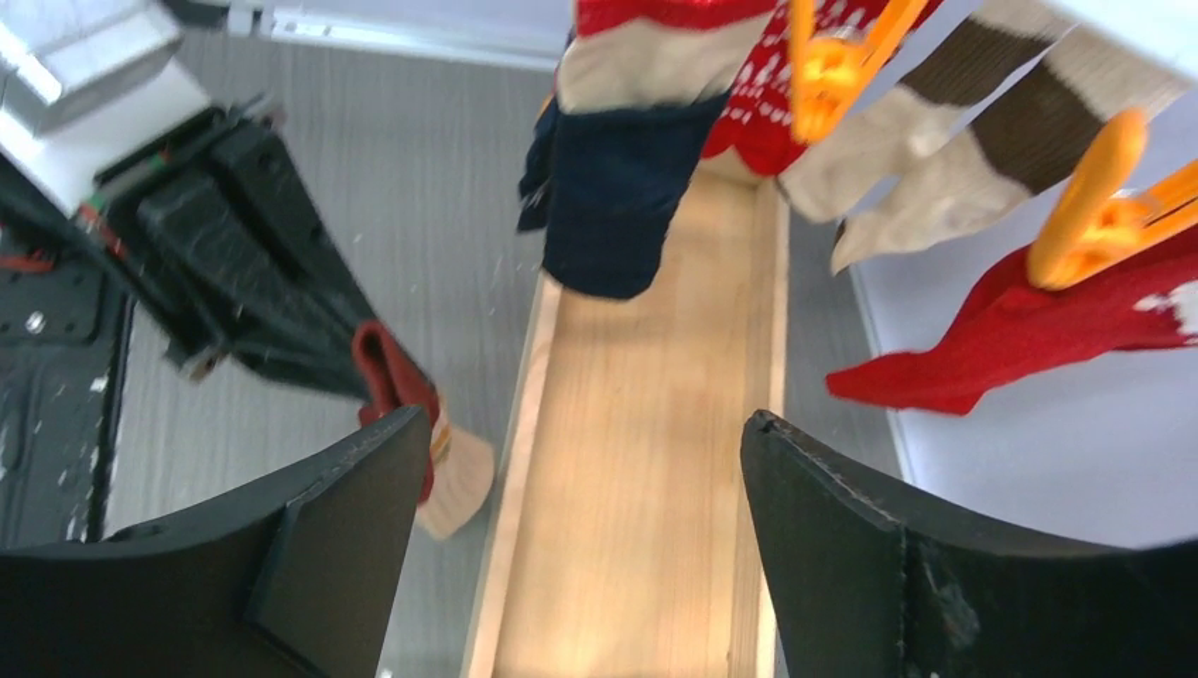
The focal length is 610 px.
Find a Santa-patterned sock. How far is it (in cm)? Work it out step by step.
Location: (1024, 331)
Endpoints: (999, 263), (1032, 373)
Size in pixels = sqrt((1032 - 999)**2 + (373 - 263)**2) = 115 px
Actual size ~ 5.8 cm
Depth = focal length * actual size / size in pixels = 610 * 5.8 / 115 = 30.8 cm
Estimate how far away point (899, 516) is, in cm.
8.0
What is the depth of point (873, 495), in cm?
8.9
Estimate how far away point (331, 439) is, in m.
0.493
